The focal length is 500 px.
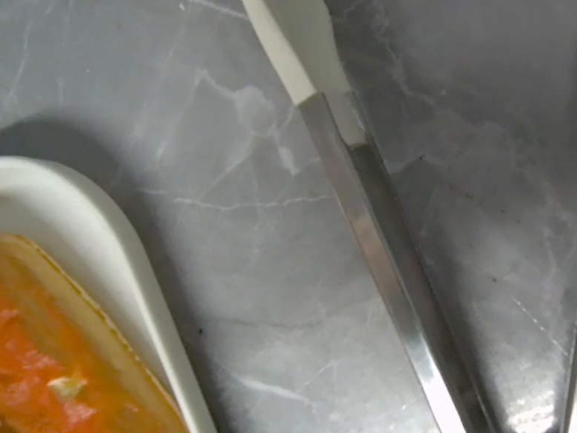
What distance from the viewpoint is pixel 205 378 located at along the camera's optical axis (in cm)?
17.1

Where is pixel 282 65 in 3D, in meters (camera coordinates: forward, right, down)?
(0.115, 0.001, -0.030)

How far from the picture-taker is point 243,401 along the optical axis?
0.17 meters

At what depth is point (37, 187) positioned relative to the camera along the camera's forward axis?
0.18 meters

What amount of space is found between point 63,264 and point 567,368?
6.01 inches

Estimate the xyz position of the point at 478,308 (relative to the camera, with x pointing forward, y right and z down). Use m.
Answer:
(0.127, 0.051, 0.023)

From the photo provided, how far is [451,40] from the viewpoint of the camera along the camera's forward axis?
0.399ft

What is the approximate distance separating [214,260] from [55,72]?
0.07 m

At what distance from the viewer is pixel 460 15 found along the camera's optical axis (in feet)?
0.39

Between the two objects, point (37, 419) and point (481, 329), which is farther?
point (37, 419)

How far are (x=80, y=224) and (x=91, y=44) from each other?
0.160 ft

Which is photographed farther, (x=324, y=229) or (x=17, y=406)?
(x=17, y=406)

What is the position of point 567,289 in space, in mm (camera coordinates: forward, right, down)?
(115, 71, 18)

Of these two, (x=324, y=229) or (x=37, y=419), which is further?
(x=37, y=419)

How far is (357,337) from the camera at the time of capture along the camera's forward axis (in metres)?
0.14

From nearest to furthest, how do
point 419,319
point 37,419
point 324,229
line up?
point 419,319 → point 324,229 → point 37,419

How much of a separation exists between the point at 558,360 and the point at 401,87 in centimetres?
8.0

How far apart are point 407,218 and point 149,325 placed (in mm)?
78

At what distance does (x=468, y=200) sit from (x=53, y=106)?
5.03 inches

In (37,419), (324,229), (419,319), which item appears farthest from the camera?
(37,419)

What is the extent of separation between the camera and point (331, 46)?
0.13 metres

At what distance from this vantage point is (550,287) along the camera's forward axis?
11.7 centimetres

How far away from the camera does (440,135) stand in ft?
0.41
